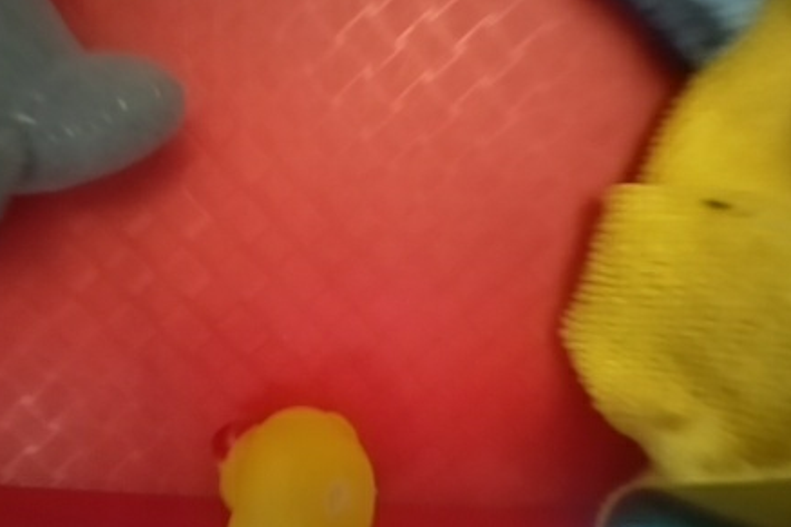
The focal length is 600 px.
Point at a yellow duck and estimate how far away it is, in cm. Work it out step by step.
Location: (299, 491)
Endpoints: (224, 504), (375, 484)
Apparent span = sqrt((375 - 224)^2 + (504 - 484)^2) = 152 px
True span: about 2.9 cm
Depth = focal length * true span / apparent span = 600 * 2.9 / 152 = 11.4 cm
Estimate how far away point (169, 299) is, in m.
0.12
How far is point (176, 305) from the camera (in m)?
0.12
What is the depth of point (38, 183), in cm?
9.7
